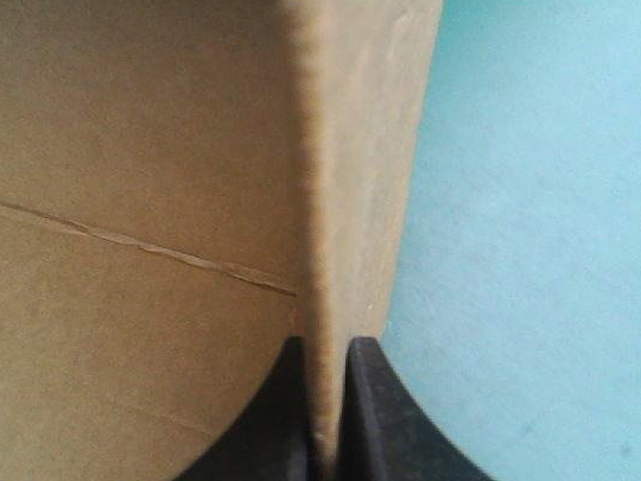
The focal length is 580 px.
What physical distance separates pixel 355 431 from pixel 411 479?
2.0 centimetres

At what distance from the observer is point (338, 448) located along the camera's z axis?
0.319ft

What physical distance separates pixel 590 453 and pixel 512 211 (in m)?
0.101

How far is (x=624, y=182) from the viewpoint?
10.21 inches

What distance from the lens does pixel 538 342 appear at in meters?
0.244

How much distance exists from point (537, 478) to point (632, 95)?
174mm

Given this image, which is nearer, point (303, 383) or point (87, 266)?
point (303, 383)

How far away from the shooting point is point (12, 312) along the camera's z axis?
20.6 centimetres

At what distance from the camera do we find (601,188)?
0.259 metres

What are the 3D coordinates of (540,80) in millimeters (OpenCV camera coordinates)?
(103, -75, 274)

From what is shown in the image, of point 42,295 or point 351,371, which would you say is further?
point 42,295

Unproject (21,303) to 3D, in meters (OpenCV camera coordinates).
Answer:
(-0.103, 0.022, 0.206)

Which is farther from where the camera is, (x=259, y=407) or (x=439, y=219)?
(x=439, y=219)

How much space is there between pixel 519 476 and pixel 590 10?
21.6 centimetres

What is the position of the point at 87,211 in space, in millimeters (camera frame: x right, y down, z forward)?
(-81, -10, 204)

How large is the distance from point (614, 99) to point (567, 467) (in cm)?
16.3

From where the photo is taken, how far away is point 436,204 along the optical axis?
0.854 feet

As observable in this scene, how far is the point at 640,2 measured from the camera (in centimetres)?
28.2

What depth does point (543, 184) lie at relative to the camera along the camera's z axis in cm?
26.1

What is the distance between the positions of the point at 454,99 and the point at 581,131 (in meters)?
0.059

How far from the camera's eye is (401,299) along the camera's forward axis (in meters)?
0.250
